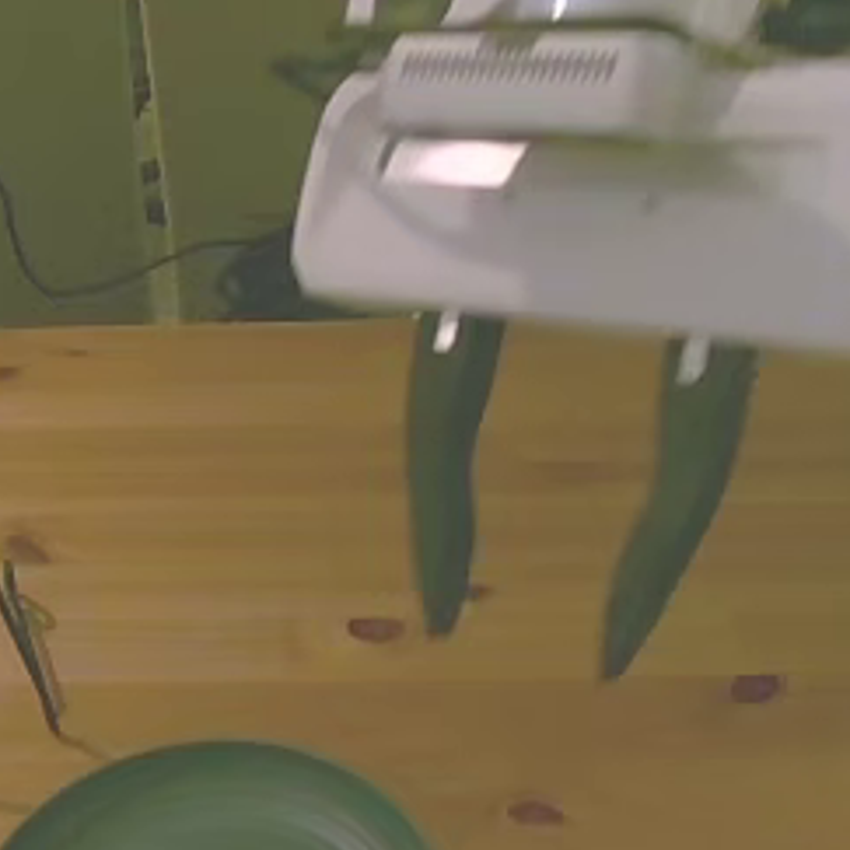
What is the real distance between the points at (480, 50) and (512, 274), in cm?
6.8
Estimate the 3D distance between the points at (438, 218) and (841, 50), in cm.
12.2
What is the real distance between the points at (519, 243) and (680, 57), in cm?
6.8
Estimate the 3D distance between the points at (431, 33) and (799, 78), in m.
0.109
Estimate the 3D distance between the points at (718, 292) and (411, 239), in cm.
10.0
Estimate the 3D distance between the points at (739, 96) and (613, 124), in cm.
3.7
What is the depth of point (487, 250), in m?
0.409
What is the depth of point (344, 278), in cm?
44.1
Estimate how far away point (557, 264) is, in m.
0.396
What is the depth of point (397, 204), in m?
0.430
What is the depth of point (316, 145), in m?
0.445
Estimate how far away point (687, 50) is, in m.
0.382
